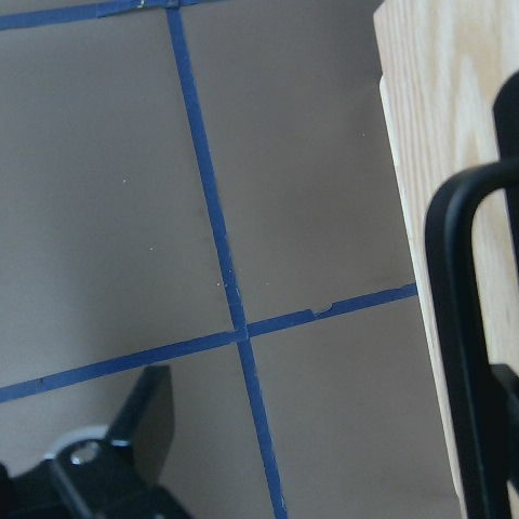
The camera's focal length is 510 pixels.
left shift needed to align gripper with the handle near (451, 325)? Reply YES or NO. NO
